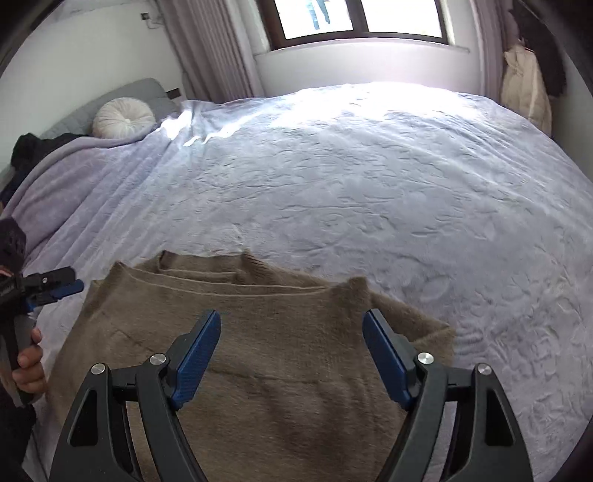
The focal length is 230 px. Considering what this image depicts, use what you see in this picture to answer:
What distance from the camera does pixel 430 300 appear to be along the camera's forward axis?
5.96 inches

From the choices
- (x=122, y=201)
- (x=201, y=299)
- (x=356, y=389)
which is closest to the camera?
(x=356, y=389)

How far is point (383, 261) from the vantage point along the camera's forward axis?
7.44 inches

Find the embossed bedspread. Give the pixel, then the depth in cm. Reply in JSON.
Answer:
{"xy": [370, 185], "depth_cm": 26.7}

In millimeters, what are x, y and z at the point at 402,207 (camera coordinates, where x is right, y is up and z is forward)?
(122, 50, 225)

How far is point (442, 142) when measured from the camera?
0.308 m

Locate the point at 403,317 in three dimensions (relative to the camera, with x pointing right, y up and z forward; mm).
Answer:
(80, -46, 145)

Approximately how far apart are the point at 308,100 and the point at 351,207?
0.755m

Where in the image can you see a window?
(352,18)

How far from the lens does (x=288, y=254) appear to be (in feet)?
0.720

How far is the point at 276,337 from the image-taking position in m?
0.163

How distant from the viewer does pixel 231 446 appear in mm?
109

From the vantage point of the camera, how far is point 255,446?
0.354 feet

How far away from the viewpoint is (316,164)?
1.109 feet

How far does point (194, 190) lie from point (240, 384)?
1.196 feet

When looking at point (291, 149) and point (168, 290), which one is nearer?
point (168, 290)

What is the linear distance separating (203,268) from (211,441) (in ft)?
0.562

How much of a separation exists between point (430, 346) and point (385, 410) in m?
0.051

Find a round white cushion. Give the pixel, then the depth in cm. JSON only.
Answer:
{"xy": [123, 116], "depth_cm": 76.8}

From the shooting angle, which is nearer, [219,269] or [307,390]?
[307,390]
